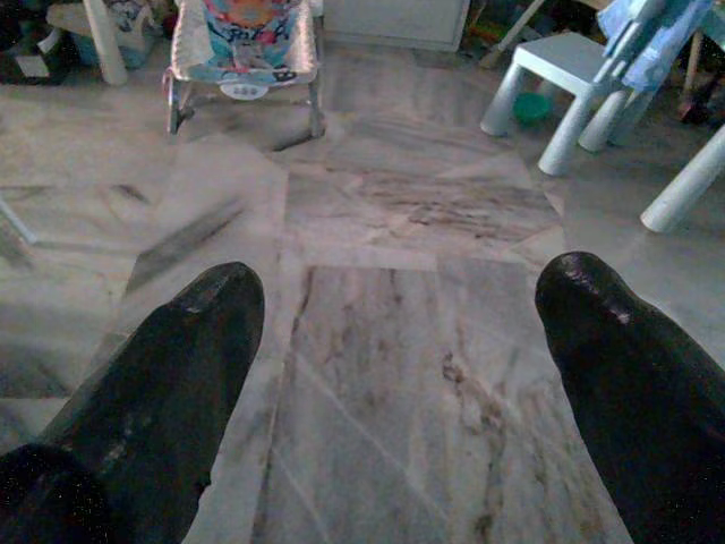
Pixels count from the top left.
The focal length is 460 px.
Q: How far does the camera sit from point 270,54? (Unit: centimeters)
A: about 138.9 centimeters
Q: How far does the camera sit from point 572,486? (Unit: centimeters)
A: about 81.1 centimeters
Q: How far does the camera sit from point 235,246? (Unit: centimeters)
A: about 107.9 centimeters
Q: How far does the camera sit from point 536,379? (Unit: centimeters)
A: about 94.2 centimeters
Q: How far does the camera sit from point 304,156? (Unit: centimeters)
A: about 133.6 centimeters
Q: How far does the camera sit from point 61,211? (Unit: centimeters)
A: about 108.9 centimeters
